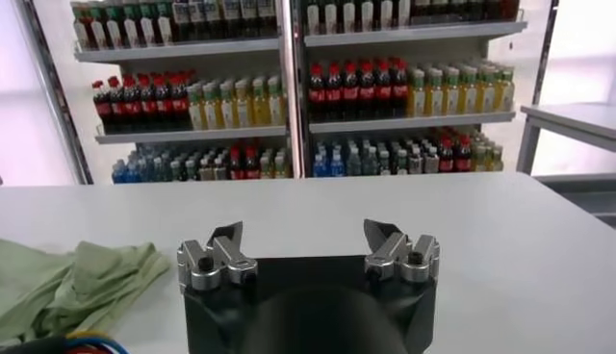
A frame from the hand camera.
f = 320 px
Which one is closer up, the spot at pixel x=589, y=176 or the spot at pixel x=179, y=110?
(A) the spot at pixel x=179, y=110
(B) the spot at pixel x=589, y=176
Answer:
A
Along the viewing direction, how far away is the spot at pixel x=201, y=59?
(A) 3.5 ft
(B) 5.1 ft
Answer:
B
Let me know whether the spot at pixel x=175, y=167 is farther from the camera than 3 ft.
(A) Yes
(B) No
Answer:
A
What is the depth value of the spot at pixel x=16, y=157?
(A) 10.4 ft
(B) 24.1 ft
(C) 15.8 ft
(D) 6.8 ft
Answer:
D
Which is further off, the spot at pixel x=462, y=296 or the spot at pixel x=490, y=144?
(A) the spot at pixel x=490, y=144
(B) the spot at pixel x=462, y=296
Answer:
A
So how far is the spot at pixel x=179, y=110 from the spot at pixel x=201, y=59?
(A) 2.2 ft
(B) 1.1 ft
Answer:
B
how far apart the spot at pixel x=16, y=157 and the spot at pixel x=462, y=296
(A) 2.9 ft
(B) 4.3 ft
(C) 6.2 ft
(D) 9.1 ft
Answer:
D
